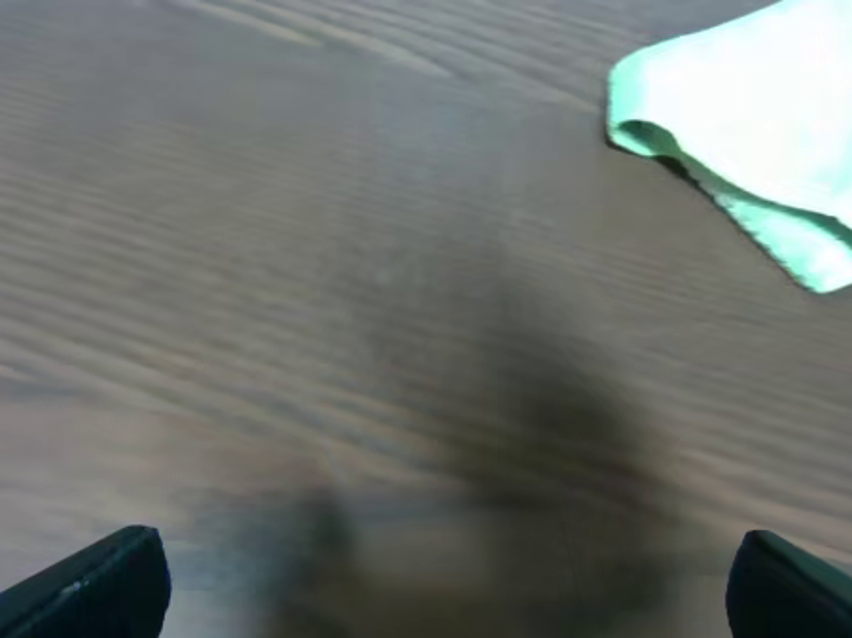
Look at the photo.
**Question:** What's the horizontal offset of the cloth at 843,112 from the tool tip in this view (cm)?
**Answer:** 19.0 right

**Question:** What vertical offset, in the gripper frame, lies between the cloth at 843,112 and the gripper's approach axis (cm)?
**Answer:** 4.2 up

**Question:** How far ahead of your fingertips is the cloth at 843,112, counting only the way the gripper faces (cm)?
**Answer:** 23.7

